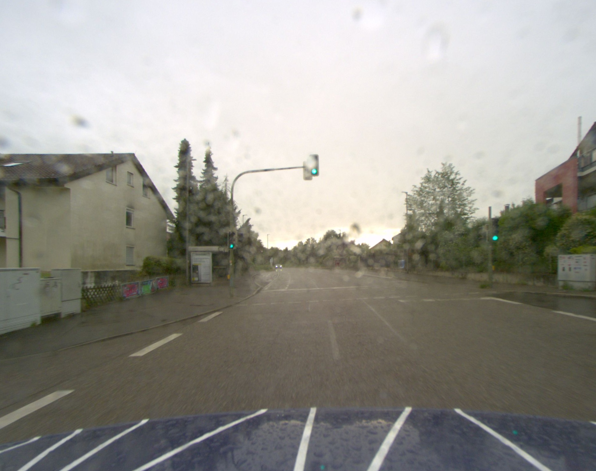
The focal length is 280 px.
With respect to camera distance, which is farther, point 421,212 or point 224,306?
point 421,212

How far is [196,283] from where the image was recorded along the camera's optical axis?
61.5 feet

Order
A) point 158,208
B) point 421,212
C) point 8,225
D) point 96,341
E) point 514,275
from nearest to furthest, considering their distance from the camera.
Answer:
point 96,341 < point 514,275 < point 8,225 < point 158,208 < point 421,212

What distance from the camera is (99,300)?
35.9 ft

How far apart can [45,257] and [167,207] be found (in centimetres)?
1071

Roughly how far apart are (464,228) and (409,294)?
13002 mm

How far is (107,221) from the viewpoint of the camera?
19.3 m

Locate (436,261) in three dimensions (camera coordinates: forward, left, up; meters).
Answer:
(23.59, -12.12, -2.27)

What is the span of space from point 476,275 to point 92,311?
20.1m

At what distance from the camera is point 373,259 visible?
4286 centimetres

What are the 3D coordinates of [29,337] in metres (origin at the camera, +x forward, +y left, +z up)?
(7.01, 6.51, -2.52)

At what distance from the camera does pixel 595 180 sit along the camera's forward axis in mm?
19417

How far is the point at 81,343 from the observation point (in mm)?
6622

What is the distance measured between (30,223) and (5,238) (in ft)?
4.18

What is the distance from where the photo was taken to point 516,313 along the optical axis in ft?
24.5

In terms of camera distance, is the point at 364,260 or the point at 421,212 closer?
the point at 421,212

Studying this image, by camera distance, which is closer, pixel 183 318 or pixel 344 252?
pixel 183 318

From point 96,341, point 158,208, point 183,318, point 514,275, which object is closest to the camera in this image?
point 96,341

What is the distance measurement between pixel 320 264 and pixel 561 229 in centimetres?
6077

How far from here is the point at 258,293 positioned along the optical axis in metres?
15.9

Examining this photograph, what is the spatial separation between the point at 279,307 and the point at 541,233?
13.7 m

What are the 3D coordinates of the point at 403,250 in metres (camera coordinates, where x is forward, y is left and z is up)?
(35.79, -13.92, -1.99)

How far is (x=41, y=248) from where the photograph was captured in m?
16.5
